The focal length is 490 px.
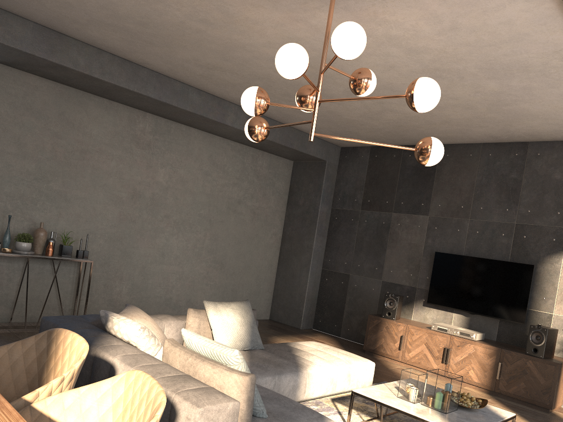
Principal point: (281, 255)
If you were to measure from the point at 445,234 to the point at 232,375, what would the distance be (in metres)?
4.92

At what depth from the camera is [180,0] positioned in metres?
3.65

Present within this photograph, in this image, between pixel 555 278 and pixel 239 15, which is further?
pixel 555 278

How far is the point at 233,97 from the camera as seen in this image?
605 cm

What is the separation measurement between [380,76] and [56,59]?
3.13 meters

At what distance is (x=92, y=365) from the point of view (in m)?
2.94

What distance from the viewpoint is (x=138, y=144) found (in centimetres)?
624

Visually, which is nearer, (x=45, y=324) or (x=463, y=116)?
(x=45, y=324)

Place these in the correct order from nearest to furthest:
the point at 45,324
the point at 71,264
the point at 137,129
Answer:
the point at 45,324 → the point at 71,264 → the point at 137,129

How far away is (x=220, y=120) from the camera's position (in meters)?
6.20

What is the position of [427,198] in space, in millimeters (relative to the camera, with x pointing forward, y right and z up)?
(6866, 2064, 812)

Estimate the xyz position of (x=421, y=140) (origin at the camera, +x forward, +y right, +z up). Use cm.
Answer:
(315, 91, 74)

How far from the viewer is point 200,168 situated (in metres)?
6.98

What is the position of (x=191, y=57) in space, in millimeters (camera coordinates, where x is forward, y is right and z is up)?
(4864, -901, 1980)

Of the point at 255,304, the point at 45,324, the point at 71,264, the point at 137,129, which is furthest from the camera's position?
the point at 255,304

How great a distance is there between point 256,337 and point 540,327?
318 centimetres

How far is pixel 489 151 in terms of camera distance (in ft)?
20.7

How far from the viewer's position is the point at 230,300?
771 cm

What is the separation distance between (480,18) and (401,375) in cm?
259

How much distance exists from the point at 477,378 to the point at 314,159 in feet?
13.4

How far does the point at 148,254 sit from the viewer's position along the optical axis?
656cm

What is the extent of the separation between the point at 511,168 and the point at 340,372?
11.9 feet

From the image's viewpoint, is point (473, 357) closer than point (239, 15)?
No
